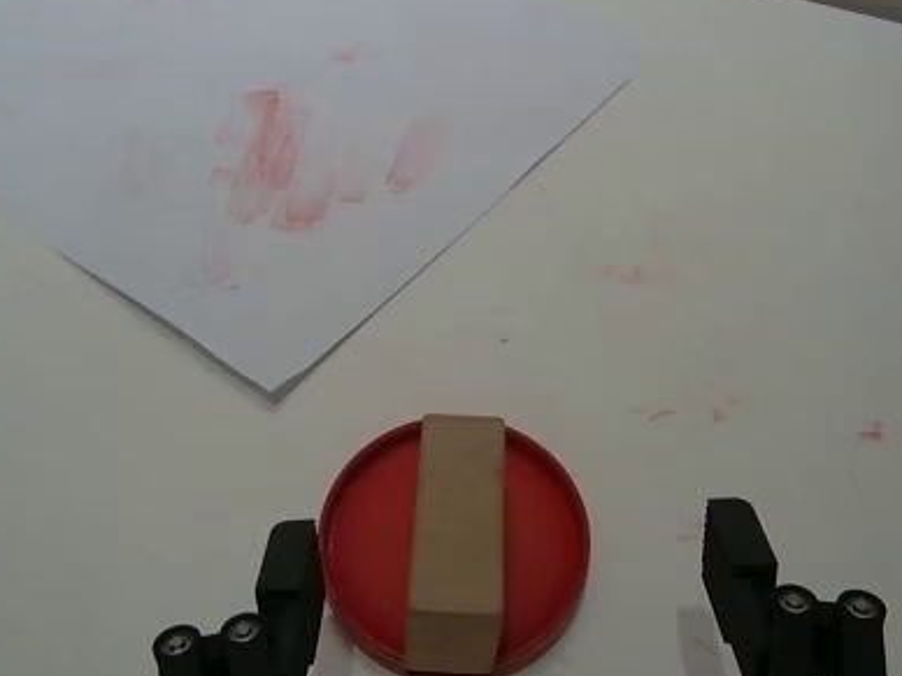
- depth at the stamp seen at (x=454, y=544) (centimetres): 18.5
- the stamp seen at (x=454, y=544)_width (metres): 0.018
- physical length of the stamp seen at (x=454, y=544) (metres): 0.054
